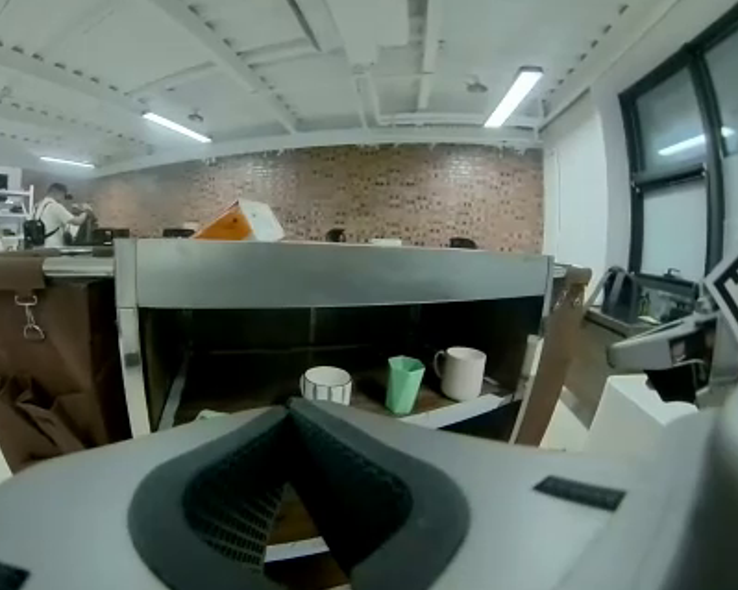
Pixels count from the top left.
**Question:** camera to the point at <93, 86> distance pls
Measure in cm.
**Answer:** Approximately 159.5 centimeters.

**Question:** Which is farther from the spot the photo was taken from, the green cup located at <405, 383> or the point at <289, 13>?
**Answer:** The point at <289, 13> is further.

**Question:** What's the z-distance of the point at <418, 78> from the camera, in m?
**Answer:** Roughly 2.481 meters.

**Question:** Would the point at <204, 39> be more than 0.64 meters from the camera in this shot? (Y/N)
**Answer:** Y

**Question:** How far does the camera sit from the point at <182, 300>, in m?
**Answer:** Around 0.260 meters.

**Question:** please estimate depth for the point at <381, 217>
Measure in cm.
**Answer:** Maybe 389.6 centimeters.

